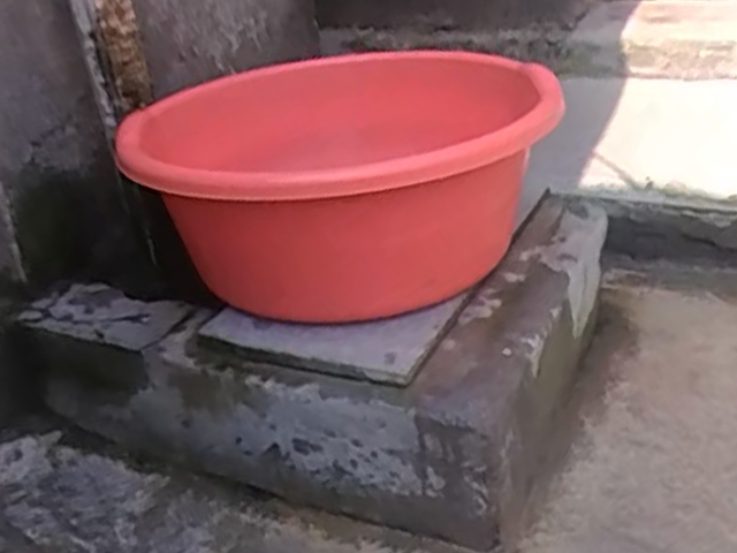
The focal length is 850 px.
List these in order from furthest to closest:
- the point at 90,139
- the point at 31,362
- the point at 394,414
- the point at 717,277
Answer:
the point at 717,277, the point at 90,139, the point at 31,362, the point at 394,414

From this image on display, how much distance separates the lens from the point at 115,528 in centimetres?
105.9

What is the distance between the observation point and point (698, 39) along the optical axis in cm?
190.9

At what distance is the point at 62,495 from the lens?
1.096 meters

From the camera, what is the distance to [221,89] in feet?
4.142

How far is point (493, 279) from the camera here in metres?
1.136

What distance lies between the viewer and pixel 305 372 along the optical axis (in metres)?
0.985

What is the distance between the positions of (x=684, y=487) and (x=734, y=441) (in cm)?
11.8

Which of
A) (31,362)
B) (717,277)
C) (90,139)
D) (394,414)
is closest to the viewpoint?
(394,414)

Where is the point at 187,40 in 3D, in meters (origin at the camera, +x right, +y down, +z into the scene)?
(-0.300, -0.390, 1.412)

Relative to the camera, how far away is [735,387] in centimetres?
119.4

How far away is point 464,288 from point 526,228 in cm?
24.7

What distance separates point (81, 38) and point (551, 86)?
623mm

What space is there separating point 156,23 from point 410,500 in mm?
856

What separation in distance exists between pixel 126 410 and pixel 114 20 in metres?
0.527

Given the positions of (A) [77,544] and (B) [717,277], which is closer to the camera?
(A) [77,544]

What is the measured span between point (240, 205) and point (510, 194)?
32.7 centimetres

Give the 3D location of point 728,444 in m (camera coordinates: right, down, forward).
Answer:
(0.460, 0.214, 1.078)

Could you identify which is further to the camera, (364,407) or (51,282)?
(51,282)

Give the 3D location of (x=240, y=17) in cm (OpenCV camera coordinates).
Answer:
(-23.9, -48.1, 158.6)

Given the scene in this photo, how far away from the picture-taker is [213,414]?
1.071 m

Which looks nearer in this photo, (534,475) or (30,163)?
(534,475)

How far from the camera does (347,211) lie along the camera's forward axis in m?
0.907
